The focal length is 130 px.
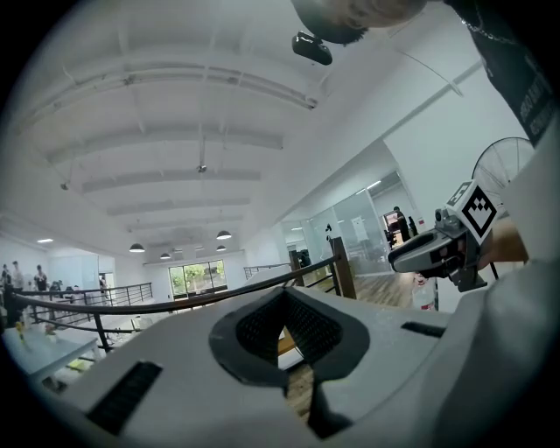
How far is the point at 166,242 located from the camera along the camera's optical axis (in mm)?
5606

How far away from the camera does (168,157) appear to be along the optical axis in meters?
2.41

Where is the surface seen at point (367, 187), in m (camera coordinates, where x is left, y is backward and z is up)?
(-2.450, -3.381, 1.009)

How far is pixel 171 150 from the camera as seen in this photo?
2279 millimetres

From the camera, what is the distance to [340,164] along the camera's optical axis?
181.1 centimetres

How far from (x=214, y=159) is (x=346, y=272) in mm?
3886

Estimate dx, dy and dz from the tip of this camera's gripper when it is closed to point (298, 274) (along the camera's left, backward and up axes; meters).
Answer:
(-0.191, -1.415, -0.573)

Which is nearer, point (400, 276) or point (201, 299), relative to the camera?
point (201, 299)

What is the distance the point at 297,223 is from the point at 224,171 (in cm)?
344.1

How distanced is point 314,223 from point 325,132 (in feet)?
12.47

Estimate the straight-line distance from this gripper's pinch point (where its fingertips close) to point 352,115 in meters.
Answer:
2.27

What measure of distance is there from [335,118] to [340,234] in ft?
11.53

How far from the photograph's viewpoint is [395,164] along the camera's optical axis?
2.47m

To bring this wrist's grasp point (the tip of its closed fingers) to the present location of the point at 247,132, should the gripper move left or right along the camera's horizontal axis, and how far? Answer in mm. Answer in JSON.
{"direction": "left", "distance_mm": 766}

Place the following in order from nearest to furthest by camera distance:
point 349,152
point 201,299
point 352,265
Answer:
point 201,299
point 349,152
point 352,265

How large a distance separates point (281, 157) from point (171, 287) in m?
7.84

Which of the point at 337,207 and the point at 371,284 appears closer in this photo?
the point at 371,284

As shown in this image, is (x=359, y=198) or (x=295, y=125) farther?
(x=359, y=198)

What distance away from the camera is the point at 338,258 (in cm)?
199.7

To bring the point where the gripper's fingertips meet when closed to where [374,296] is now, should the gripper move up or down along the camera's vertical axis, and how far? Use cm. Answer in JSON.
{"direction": "down", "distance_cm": 144.1}

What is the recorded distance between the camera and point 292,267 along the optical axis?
3.28 m

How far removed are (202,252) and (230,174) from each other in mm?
4536

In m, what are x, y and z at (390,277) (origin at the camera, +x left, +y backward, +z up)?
(-2.734, -2.641, -1.401)

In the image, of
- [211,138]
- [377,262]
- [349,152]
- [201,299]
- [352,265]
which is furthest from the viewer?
[352,265]

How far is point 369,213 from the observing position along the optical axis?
131.60 inches

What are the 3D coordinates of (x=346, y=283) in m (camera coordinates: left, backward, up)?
(-1.038, -1.920, -1.005)

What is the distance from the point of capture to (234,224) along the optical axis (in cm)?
683.9
